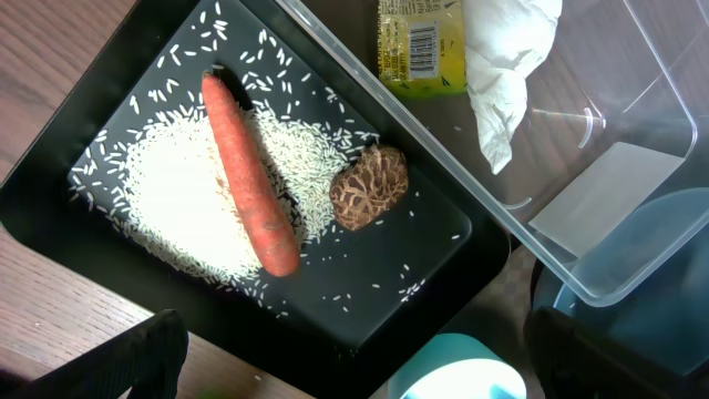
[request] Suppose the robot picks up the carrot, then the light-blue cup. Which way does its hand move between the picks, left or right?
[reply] right
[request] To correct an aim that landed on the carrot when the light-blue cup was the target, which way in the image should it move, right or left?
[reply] right
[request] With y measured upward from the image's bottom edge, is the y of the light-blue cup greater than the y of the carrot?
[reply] no
